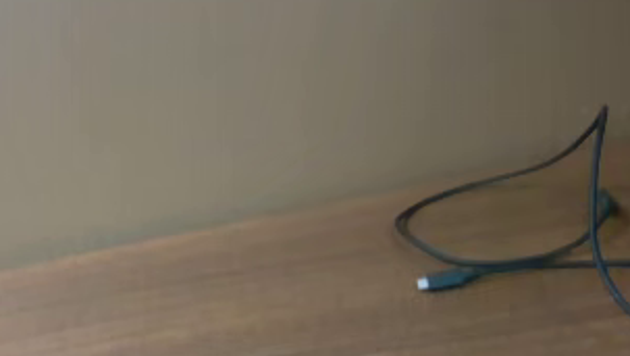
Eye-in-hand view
**please estimate depth for the surface at x=527, y=327
Use metres.**
0.409

**Does the surface at x=452, y=138 sit beyond the 0.49 m mark from the camera? Answer yes or no.**
yes

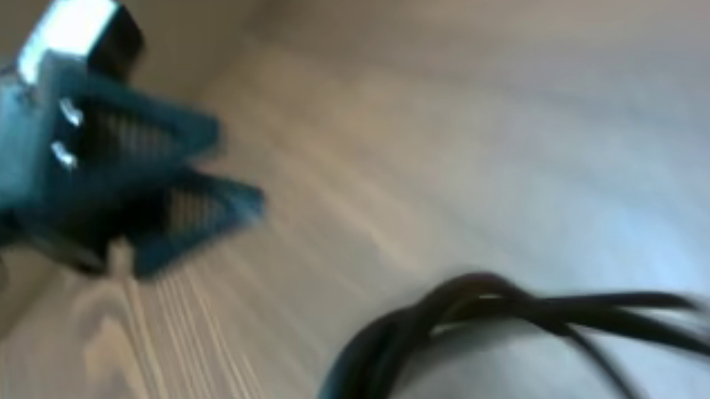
**please estimate depth for the surface at x=471, y=227
Use metres.**
0.446

**Does the surface at x=251, y=151 sit beyond the 0.3 m mark from the camera? Answer yes or no.**
yes

